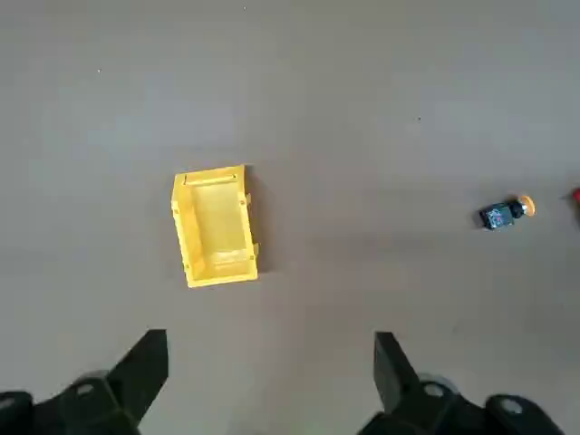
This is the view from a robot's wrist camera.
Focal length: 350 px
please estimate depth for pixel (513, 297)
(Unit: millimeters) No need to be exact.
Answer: I'd say 656 millimeters.
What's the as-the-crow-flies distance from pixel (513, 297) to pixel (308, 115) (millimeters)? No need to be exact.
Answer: Just about 509 millimeters.
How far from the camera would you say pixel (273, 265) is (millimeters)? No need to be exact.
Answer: Looks like 637 millimeters.
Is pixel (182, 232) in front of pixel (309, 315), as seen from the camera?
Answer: yep
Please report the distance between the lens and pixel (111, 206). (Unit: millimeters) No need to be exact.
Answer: About 612 millimeters from the camera.
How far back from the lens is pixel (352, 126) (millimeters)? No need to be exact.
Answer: It's roughly 592 millimeters from the lens.
